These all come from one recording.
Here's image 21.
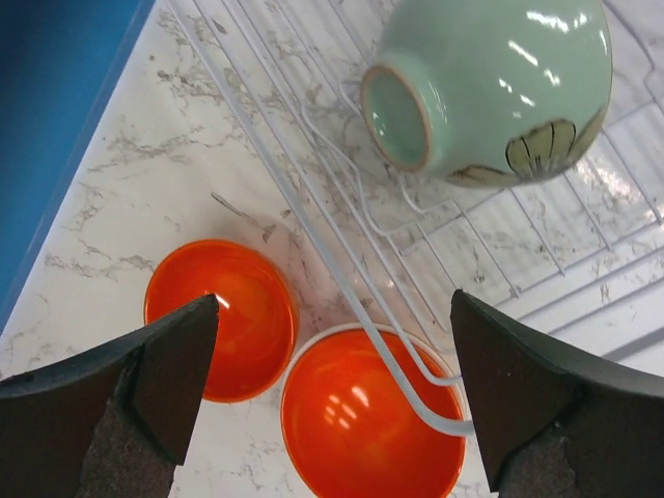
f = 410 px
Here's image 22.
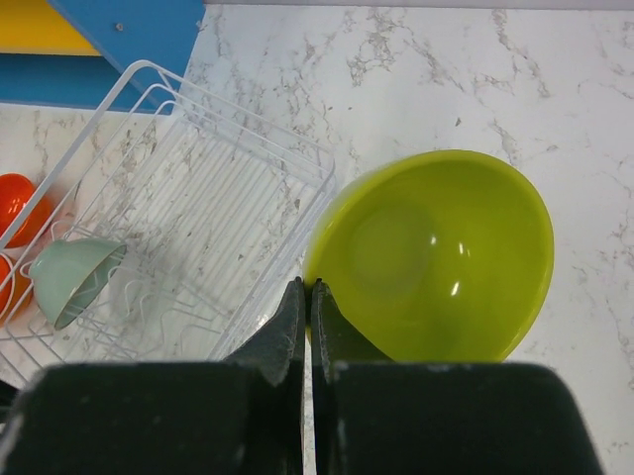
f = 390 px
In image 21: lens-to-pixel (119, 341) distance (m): 0.099
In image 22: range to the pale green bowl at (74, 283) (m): 0.403
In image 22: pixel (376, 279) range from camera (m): 0.196
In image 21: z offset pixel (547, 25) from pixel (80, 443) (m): 0.078
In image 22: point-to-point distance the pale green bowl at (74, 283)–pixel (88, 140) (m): 0.316
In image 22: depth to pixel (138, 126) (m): 0.601
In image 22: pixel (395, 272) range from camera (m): 0.198
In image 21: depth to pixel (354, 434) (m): 0.269
